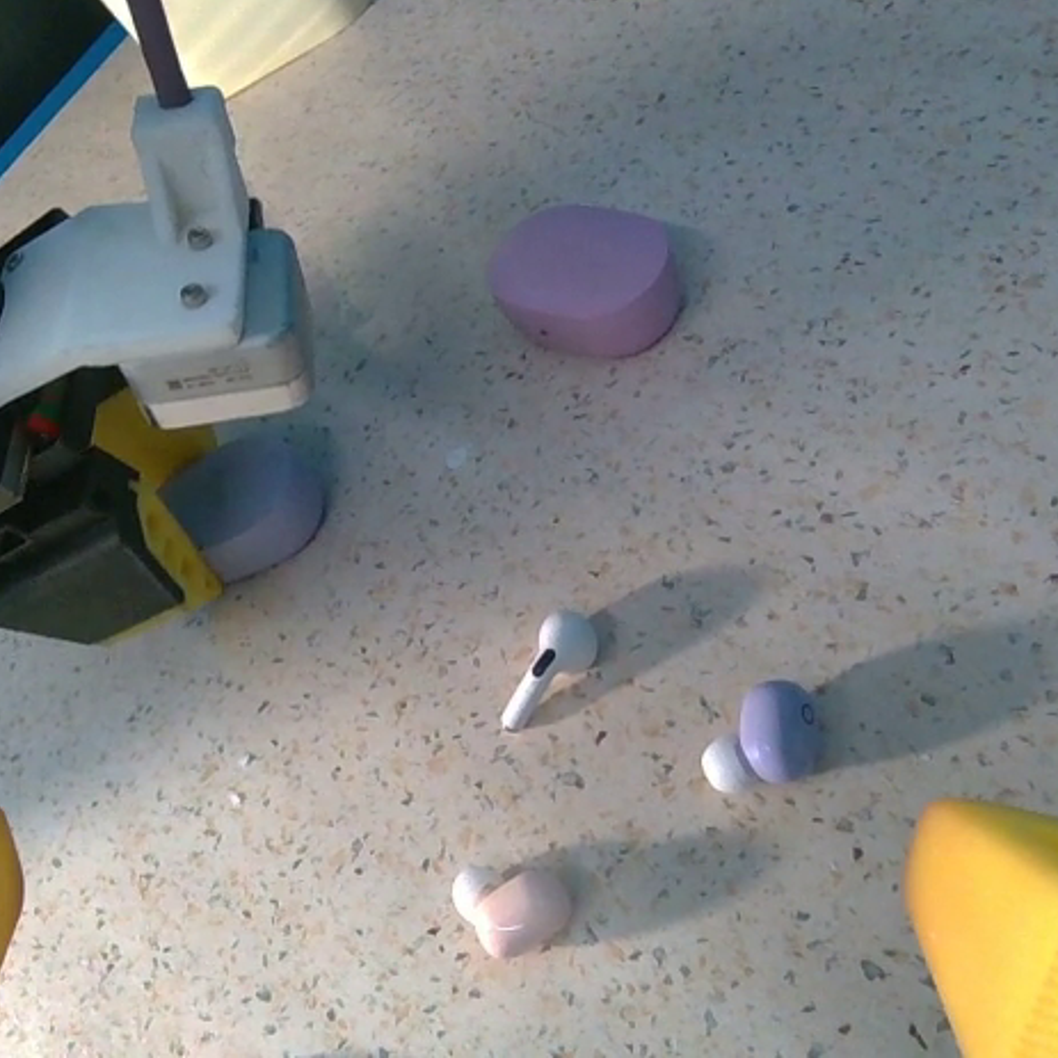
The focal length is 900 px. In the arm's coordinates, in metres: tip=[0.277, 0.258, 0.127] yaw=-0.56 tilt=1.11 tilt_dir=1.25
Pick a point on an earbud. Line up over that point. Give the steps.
Earbud: pixel (775, 748)
Going straight down, the gripper lands at: (704, 978)
Gap right in the image: about 0.024 m
Gap up in the image: about 0.040 m
Image right, in the arm's axes = (cos(yaw), sin(yaw)) = (cos(-0.56), sin(-0.56)) = (0.847, -0.531)
Image up, in the arm's axes = (-sin(yaw), cos(yaw)) = (0.531, 0.847)
Move = gap right * image right + gap up * image up = 0.024 * (0.847, -0.531) + 0.040 * (0.531, 0.847) = (0.042, 0.021) m
Goal = tip + move = (0.277, 0.258) + (0.042, 0.021) = (0.319, 0.279) m
Length of the move = sqrt(0.042^2 + 0.021^2) = 0.047 m
Already lined up (within 0.02 m)? 0.047 >= 0.02, so no
